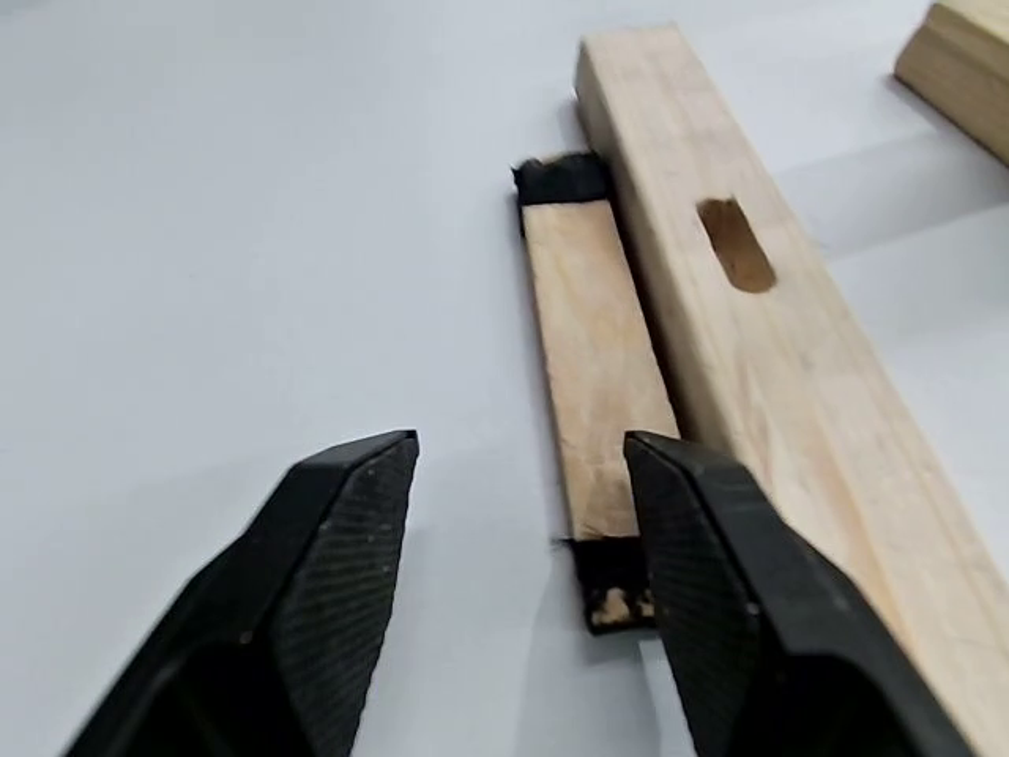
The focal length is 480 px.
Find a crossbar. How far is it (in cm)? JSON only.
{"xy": [593, 341], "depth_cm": 12.4}
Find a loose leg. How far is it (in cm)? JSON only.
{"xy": [759, 331], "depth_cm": 11.2}
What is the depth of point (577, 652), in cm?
9.6
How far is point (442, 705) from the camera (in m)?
0.092
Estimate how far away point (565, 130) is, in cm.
17.8
